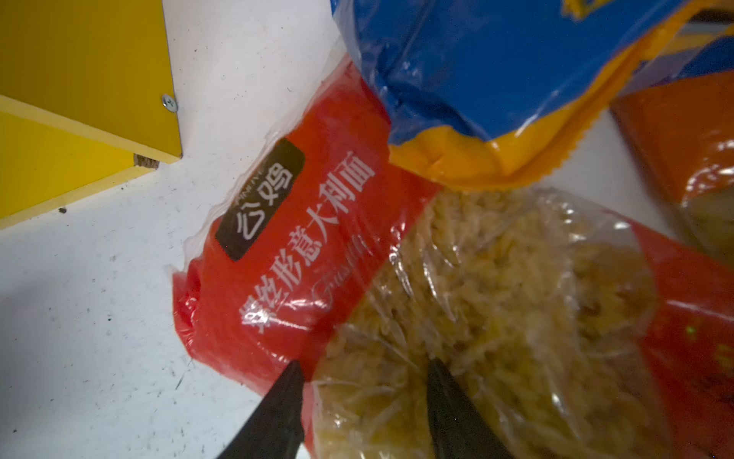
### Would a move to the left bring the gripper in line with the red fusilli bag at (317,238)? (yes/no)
yes

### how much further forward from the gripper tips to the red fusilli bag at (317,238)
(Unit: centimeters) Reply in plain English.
2.1 centimeters.

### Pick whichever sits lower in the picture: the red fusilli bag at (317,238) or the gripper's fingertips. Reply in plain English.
In the picture, the gripper's fingertips appear lower than the red fusilli bag at (317,238).

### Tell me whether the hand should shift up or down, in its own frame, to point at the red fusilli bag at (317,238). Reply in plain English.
You'd move up.

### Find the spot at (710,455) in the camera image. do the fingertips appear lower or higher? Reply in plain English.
In the camera image, the fingertips appear higher than the spot at (710,455).

